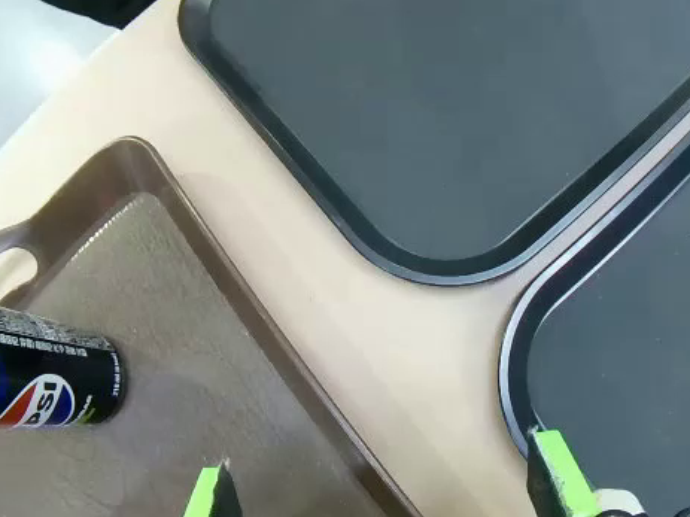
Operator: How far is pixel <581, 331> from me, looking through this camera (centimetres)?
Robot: Around 23.0 cm
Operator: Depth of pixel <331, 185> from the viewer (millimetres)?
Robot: Around 265 mm
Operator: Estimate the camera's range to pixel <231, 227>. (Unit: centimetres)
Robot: Around 27.2 cm
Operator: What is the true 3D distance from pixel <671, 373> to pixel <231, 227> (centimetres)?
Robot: Around 22.8 cm
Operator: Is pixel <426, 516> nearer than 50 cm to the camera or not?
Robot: Yes
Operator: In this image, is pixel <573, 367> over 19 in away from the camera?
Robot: No
